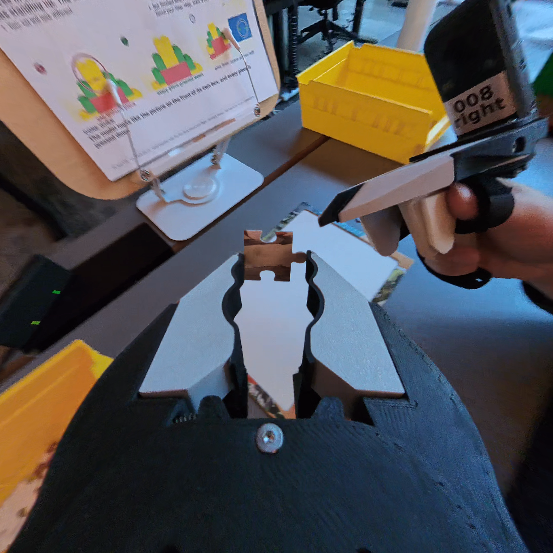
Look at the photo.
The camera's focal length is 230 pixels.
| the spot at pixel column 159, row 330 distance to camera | 0.082 metres |
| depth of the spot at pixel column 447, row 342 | 0.297 metres |
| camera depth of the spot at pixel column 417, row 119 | 0.393 metres |
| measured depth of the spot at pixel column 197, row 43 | 0.285 metres |
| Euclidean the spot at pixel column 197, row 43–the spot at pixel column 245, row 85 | 0.072 metres |
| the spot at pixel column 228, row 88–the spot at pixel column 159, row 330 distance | 0.369 metres |
